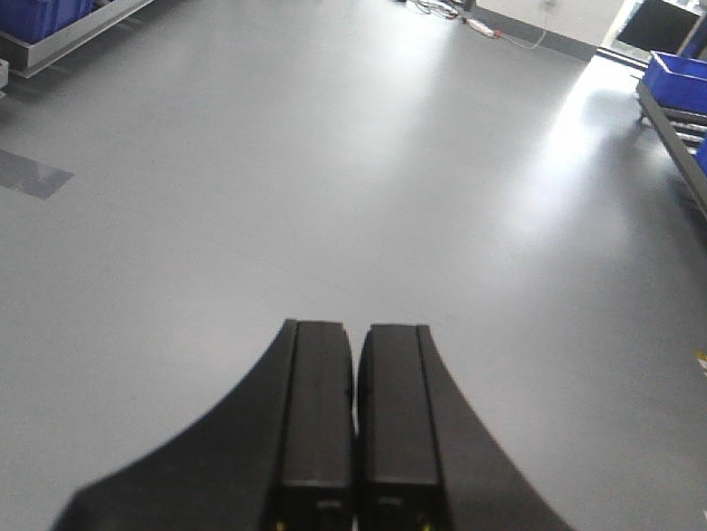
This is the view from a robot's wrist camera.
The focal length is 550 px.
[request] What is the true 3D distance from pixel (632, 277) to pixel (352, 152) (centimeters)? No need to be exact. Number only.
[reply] 112
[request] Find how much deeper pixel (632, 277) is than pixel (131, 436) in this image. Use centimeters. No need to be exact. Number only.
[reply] 96
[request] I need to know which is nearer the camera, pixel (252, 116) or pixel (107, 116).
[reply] pixel (107, 116)
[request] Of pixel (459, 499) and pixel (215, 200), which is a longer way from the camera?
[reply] pixel (215, 200)
